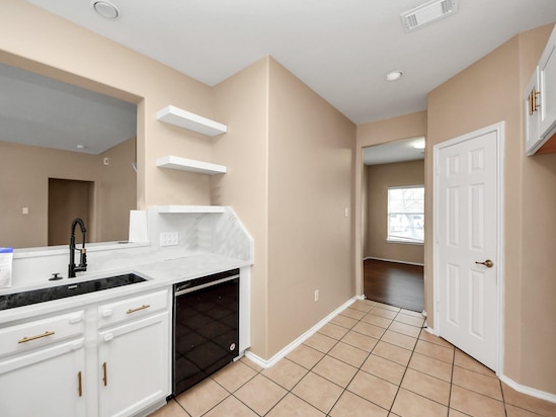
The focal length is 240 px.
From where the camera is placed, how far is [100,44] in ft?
5.83

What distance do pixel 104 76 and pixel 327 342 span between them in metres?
3.17

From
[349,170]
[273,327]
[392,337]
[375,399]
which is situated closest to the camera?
[375,399]

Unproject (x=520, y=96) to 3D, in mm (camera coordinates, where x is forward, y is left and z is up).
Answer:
(2004, -1839, 858)

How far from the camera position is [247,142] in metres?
2.26

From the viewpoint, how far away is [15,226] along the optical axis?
4245mm

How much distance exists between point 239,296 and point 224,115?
1794mm

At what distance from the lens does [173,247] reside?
224 centimetres

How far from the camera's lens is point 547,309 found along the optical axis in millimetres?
1908

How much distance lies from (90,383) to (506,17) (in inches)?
140

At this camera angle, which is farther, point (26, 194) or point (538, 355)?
point (26, 194)

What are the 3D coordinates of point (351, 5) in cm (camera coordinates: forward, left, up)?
(166, -48, 135)

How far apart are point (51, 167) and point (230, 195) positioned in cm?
487

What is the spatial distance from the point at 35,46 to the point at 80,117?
2.22m

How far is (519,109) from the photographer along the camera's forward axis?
6.62 ft

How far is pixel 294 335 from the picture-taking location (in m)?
2.44

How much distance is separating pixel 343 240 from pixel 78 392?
3080mm

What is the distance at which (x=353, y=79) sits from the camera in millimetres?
2602

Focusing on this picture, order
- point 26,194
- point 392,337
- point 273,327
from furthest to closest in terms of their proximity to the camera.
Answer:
point 26,194 > point 392,337 > point 273,327

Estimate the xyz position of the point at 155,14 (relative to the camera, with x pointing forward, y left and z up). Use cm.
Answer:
(163, 86, 136)

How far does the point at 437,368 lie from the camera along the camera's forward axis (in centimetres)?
220

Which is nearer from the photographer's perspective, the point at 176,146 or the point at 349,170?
the point at 176,146

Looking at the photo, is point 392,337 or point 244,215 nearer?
point 244,215
